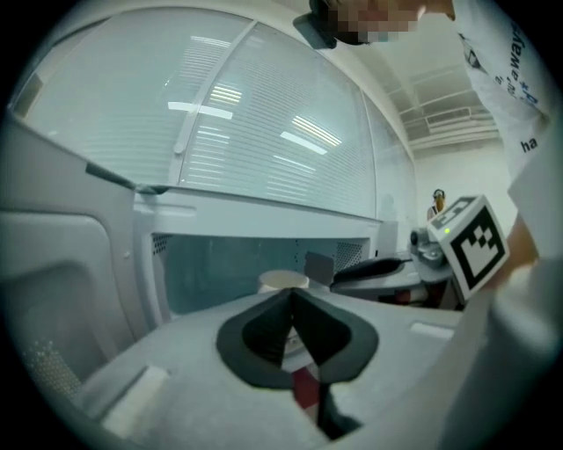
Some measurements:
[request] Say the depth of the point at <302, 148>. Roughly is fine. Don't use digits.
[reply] fifty-four centimetres
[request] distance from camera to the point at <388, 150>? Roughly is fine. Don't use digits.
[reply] one hundred seventeen centimetres
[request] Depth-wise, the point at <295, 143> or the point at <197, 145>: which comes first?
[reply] the point at <197, 145>
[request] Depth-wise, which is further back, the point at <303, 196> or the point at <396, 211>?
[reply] the point at <396, 211>
